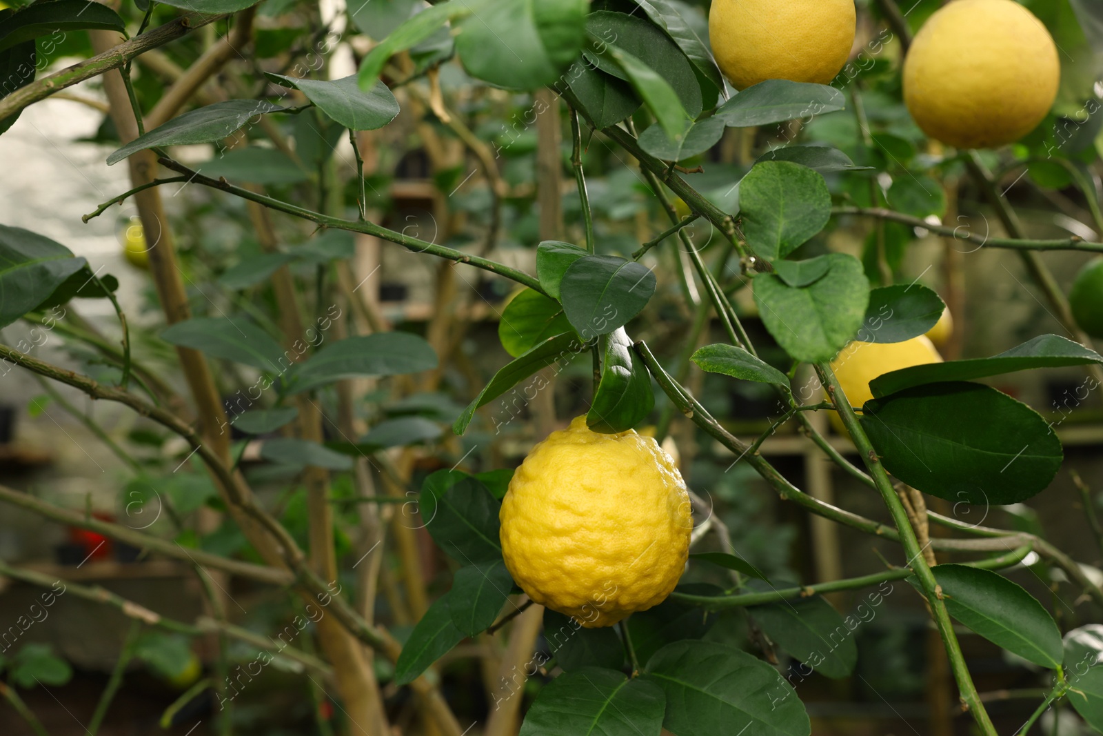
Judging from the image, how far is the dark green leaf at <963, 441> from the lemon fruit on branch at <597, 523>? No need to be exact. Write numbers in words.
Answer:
one hundred forty-three millimetres
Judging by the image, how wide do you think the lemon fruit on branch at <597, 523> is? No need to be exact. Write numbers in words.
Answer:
seventy-seven millimetres
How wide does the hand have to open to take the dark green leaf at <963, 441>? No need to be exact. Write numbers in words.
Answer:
forty-five millimetres
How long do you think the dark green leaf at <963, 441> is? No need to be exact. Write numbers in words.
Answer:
seventy-eight millimetres
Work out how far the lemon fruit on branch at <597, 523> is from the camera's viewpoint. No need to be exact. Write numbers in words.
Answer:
three hundred ninety-eight millimetres
